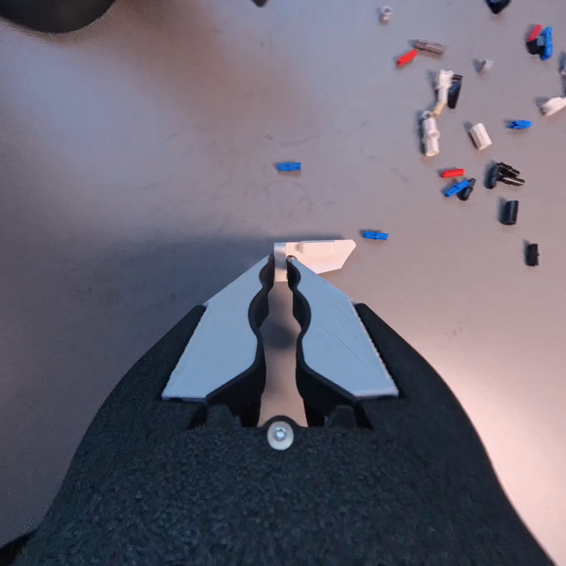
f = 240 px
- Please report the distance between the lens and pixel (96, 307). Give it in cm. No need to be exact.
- 15cm.
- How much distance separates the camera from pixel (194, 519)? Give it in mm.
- 41mm.
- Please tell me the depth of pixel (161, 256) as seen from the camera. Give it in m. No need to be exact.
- 0.16m.
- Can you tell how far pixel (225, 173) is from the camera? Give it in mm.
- 164mm.
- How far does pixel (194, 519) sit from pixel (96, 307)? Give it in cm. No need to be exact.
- 15cm.
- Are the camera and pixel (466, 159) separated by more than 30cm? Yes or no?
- No.
